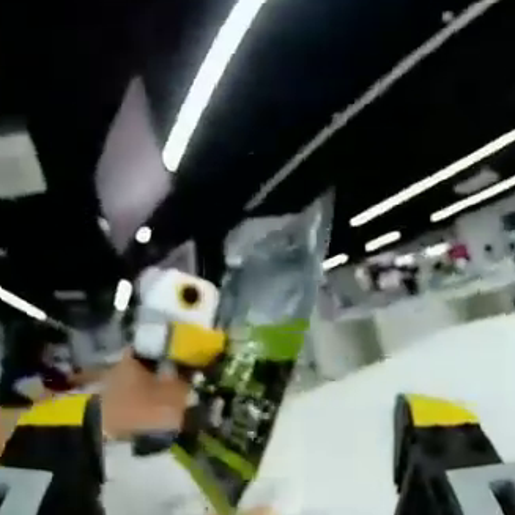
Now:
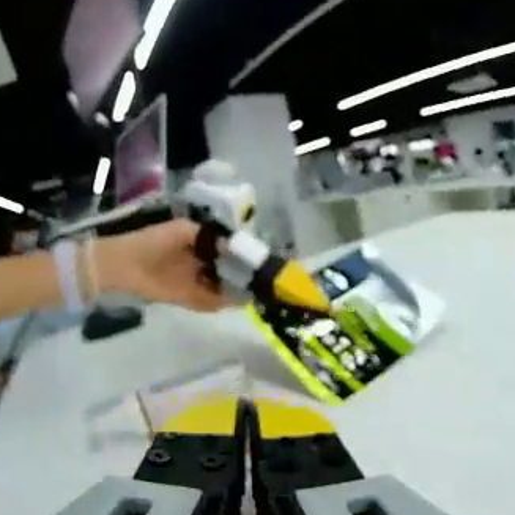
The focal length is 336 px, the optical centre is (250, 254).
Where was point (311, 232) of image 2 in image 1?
[334, 352]
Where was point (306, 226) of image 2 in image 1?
[329, 346]
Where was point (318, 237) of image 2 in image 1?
[342, 357]
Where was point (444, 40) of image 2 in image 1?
[446, 143]
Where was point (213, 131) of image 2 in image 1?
[232, 254]
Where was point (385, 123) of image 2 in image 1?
[398, 234]
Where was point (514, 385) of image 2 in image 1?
hidden
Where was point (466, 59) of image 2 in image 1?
[468, 158]
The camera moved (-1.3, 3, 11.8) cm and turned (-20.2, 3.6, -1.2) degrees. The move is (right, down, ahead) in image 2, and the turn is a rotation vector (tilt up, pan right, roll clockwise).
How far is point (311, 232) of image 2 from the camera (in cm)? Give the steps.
Same point in image 1: (334, 352)
Lens distortion: too large to triangulate
Depth by eye: about 371.0 cm
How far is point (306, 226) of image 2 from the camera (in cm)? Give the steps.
Same point in image 1: (329, 346)
Lens distortion: small
Without the rotation = (329, 346) rotated by (20.2, -3.6, 1.2) degrees = (304, 226)
Shift in x = 304 - 306 = -2 px, too small to triangulate
Depth by eye: about 372.1 cm
